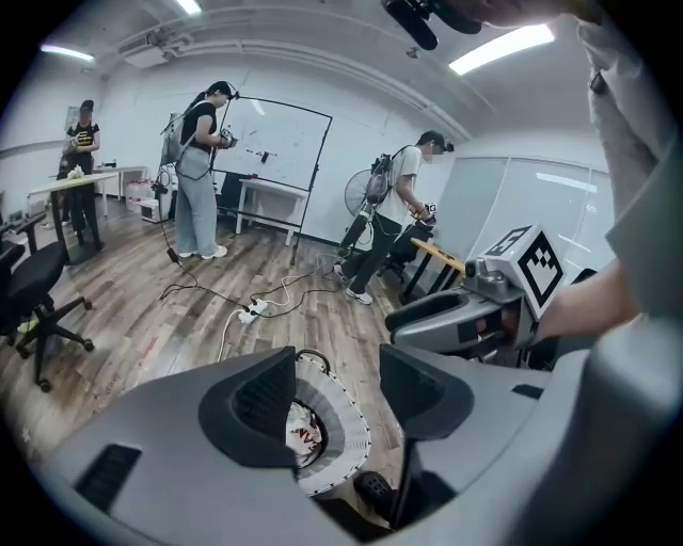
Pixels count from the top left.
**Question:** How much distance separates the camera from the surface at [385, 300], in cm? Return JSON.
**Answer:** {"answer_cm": 183.6}

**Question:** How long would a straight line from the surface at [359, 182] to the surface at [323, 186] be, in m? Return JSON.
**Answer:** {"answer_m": 0.588}

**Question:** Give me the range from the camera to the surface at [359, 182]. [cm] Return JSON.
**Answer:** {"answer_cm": 221.8}

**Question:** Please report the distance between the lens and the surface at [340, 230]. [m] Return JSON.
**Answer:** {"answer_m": 2.838}

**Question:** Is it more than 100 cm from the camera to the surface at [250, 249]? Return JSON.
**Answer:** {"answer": true}

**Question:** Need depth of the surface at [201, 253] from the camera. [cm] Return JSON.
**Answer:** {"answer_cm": 127.3}

